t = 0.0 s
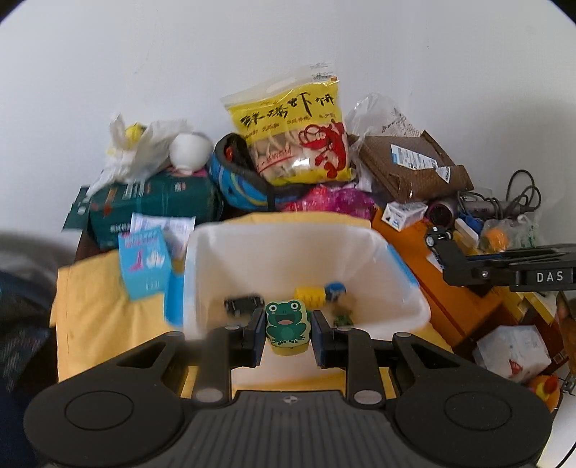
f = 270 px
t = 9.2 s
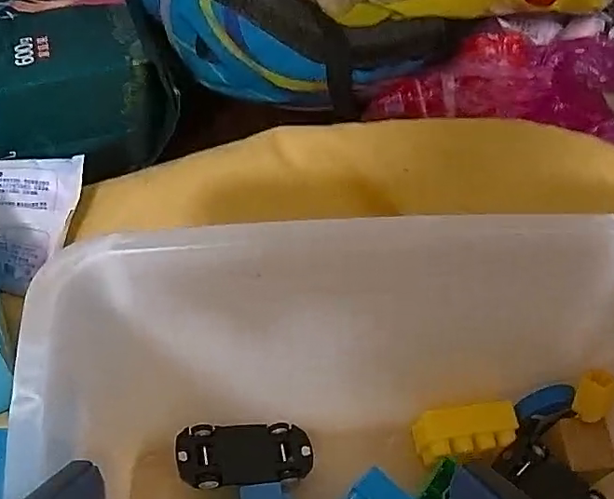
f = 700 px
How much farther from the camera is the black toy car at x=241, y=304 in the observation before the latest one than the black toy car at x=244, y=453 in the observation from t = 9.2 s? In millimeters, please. 88 millimeters
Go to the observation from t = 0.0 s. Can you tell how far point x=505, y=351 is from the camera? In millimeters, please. 326 millimeters
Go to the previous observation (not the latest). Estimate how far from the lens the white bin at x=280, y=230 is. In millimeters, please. 369 millimeters
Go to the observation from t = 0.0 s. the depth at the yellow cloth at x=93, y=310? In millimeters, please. 323 millimeters
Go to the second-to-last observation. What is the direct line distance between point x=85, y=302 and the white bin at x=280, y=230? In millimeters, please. 323 millimeters
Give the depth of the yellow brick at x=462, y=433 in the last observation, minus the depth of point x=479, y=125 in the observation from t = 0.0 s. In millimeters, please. -198 millimeters
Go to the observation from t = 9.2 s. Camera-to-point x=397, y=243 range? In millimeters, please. 254 millimeters
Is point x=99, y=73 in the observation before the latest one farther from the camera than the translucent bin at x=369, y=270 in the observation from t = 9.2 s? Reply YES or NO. YES
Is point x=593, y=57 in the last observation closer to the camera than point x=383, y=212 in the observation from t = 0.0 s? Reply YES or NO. YES
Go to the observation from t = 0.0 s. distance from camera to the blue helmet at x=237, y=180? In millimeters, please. 521 millimeters
